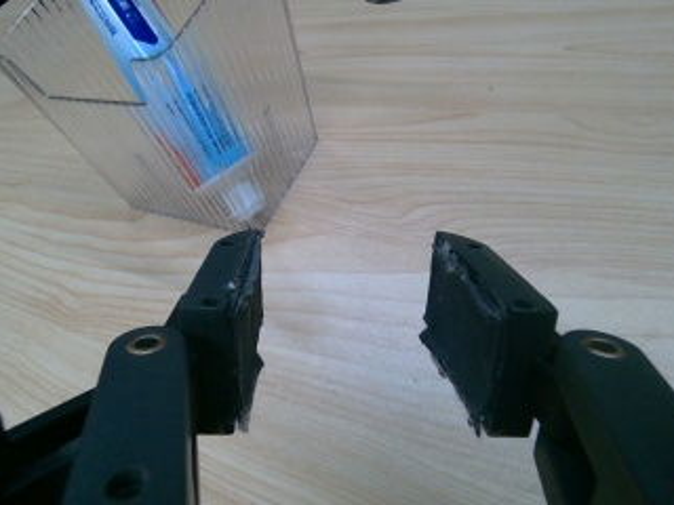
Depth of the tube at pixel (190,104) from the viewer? 17 cm
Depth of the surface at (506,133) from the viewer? 24 cm
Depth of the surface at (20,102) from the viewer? 40 cm
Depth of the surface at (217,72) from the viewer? 18 cm
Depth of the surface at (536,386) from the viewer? 8 cm
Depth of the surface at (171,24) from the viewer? 24 cm
